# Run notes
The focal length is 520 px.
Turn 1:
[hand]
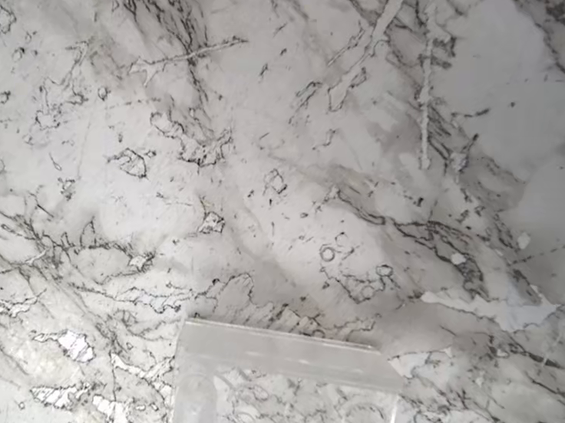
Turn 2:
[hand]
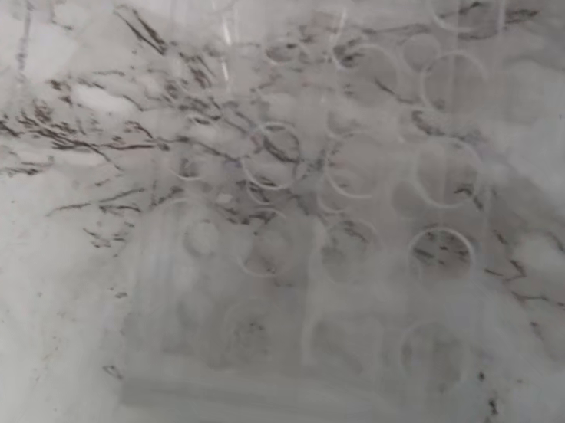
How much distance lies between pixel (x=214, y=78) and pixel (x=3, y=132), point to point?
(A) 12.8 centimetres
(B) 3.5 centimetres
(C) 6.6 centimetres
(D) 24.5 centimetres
(C) 6.6 centimetres
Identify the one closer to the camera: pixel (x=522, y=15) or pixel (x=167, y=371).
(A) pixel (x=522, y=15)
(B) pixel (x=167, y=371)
(B) pixel (x=167, y=371)
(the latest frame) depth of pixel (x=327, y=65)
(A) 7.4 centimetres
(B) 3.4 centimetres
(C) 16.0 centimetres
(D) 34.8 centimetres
(C) 16.0 centimetres
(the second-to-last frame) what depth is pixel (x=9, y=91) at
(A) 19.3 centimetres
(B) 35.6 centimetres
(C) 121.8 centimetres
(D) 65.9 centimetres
(A) 19.3 centimetres
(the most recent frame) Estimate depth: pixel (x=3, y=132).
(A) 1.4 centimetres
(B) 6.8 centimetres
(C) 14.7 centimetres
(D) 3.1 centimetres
(C) 14.7 centimetres
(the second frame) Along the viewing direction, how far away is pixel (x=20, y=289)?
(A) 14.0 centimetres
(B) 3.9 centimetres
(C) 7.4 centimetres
(A) 14.0 centimetres
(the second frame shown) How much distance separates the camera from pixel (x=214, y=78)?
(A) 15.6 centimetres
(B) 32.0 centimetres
(A) 15.6 centimetres
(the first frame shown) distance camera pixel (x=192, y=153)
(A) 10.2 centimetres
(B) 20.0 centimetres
(B) 20.0 centimetres
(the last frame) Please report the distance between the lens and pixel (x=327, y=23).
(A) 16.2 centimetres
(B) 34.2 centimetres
(A) 16.2 centimetres
